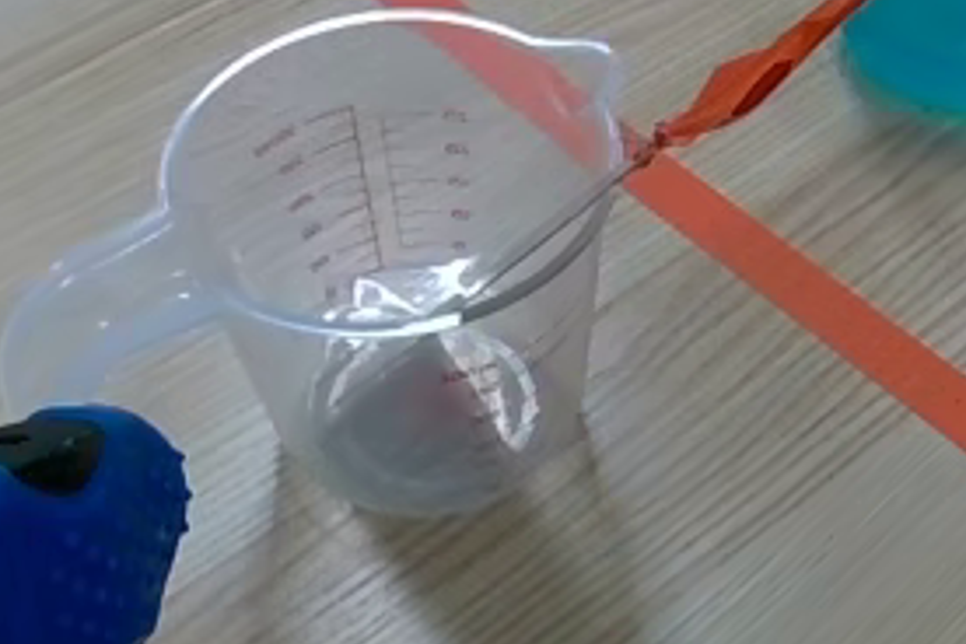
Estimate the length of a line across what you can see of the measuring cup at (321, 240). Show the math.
Real span ~ 9.4 cm
Edge pixels: (280, 431), (370, 13)
Apparent span = sqrt((370 - 280)**2 + (431 - 13)**2) = 428 px
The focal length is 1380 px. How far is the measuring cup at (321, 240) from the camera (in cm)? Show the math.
Depth = focal length * real span / apparent span = 1380 * 9.4 / 428 = 30.3 cm
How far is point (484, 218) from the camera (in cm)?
34.3
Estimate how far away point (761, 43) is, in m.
0.444
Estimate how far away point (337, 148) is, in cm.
32.3
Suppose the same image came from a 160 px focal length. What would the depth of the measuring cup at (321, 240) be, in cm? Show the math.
Depth = focal length * real span / apparent span = 160 * 9.4 / 428 = 3.5 cm
